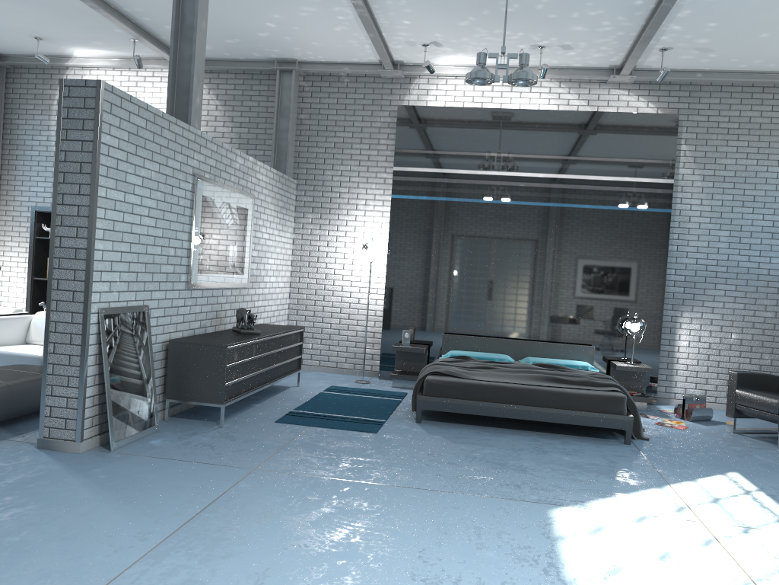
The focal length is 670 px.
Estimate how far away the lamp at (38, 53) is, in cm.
850.0
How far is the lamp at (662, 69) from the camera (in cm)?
738.0
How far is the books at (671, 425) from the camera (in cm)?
694.5
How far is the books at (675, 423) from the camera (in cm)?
712.2
